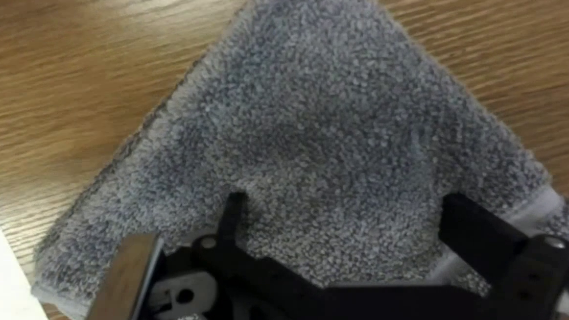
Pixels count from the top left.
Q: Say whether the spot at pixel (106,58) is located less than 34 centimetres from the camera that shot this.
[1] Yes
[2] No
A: 1
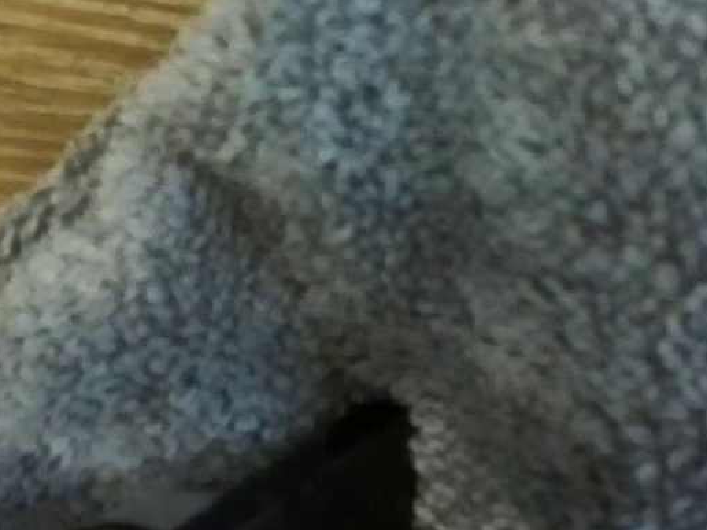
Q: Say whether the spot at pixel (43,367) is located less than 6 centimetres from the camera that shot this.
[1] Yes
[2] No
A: 2
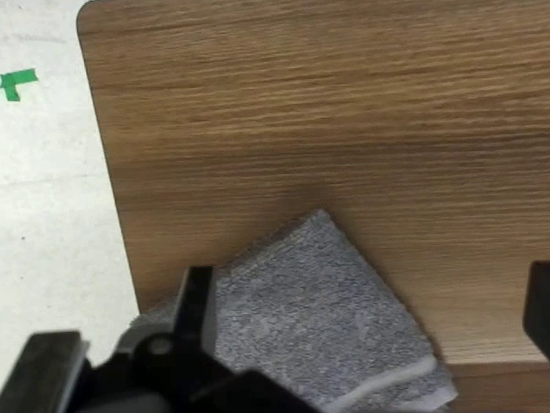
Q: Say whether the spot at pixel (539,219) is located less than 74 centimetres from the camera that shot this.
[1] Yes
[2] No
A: 1
